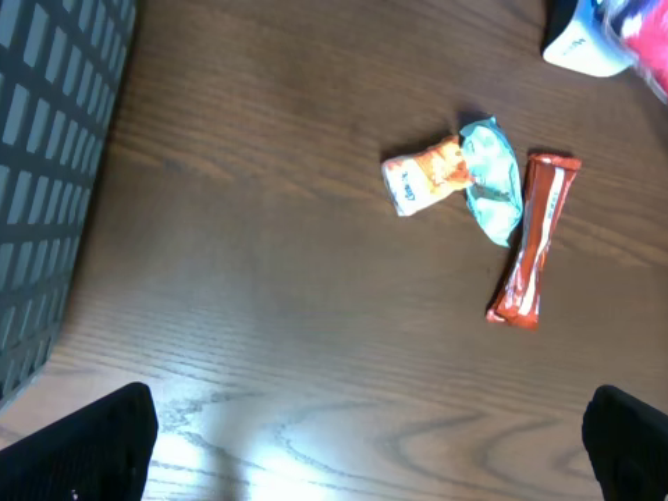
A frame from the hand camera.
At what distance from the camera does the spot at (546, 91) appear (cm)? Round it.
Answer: It's 45 cm away.
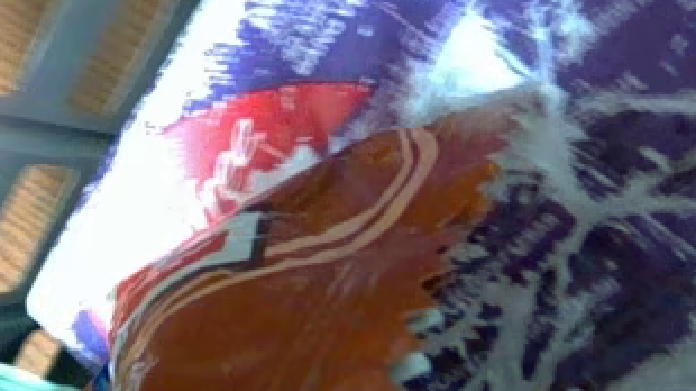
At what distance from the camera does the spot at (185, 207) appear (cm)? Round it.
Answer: It's 10 cm away.
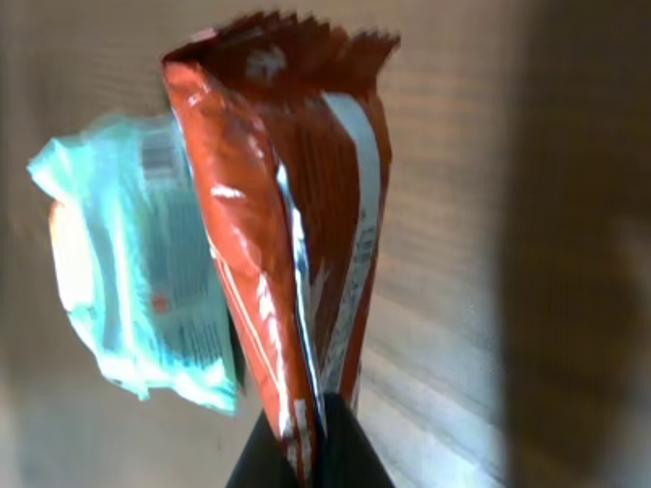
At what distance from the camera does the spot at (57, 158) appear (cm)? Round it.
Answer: It's 19 cm away.
